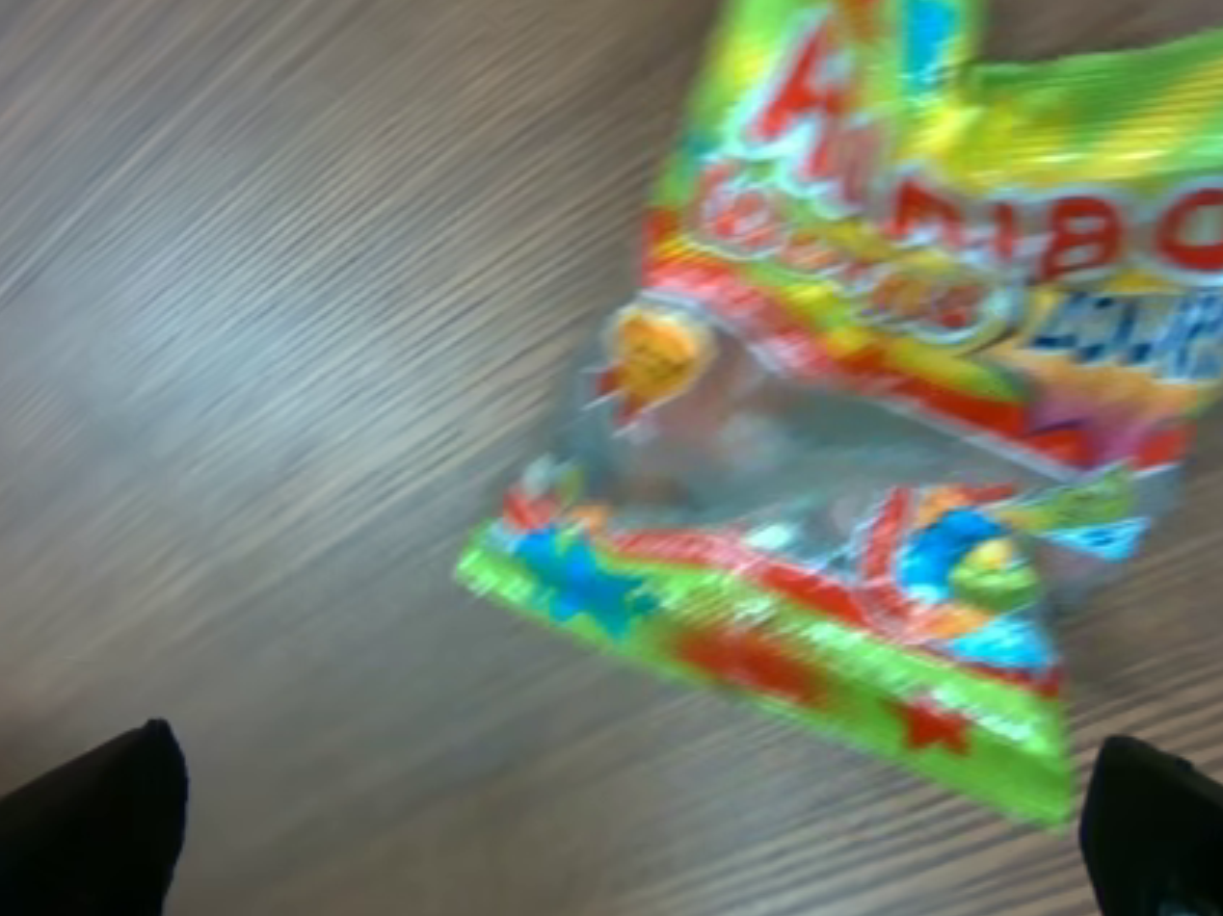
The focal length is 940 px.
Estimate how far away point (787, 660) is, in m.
0.213
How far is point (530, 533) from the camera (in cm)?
23.0
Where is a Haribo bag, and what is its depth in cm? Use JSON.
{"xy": [984, 252], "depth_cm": 19.0}
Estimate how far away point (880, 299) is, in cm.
19.9
